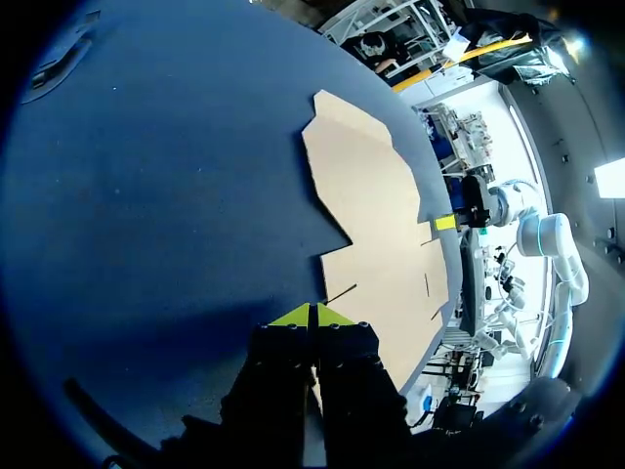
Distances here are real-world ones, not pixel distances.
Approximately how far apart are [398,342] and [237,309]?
0.208 meters

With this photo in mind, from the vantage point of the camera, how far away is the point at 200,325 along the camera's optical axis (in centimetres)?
8.9

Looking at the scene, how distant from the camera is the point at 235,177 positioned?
12.3 centimetres

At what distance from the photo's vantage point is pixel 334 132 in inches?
8.09

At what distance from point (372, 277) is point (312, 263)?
79mm

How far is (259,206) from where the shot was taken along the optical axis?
0.131 m

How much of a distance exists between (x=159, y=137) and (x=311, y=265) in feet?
0.450

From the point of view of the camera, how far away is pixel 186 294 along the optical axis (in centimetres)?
8.9

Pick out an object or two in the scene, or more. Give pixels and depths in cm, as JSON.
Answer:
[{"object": "cardboard", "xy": [375, 216], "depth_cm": 22.3}]

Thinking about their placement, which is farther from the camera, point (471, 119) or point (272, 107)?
point (471, 119)

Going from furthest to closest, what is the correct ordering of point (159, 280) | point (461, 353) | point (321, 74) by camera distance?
point (461, 353) → point (321, 74) → point (159, 280)

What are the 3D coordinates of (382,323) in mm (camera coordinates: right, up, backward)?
(73, -101, -195)

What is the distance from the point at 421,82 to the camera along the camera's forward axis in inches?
106.58

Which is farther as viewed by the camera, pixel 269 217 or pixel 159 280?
pixel 269 217

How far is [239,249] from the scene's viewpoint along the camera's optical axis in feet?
0.381

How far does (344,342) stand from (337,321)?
0.017 metres

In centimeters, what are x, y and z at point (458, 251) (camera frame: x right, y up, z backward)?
(51.4, -7.9, -60.3)

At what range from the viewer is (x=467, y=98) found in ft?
9.627
